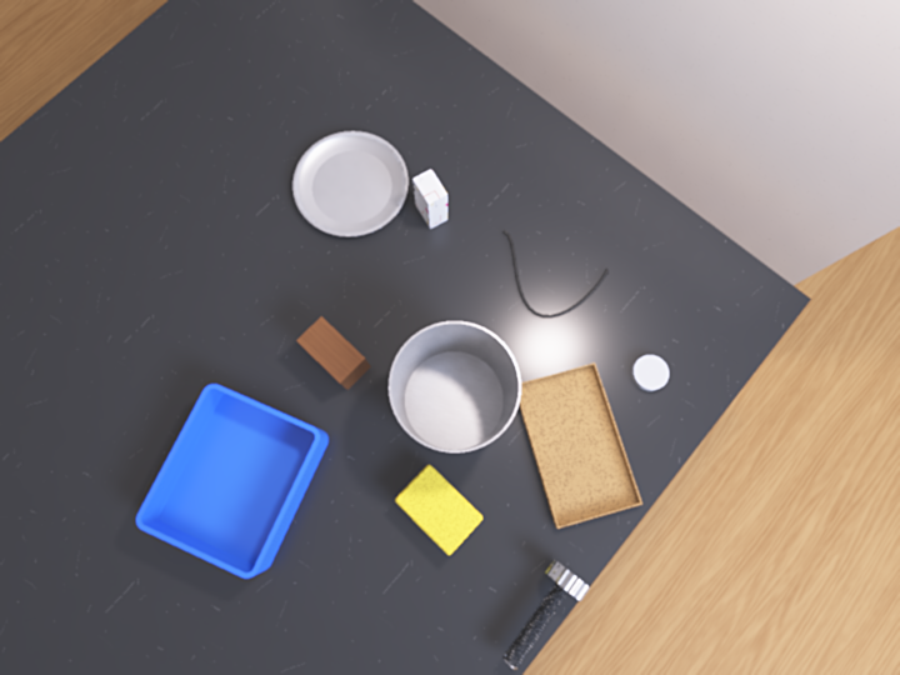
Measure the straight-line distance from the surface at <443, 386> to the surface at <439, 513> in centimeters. 15.2 centimeters
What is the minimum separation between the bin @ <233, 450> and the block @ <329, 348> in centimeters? 5.8 centimeters
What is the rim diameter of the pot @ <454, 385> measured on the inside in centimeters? 13.5 centimeters
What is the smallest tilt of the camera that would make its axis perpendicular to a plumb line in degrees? 77 deg
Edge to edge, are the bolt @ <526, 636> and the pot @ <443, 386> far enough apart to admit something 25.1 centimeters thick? no
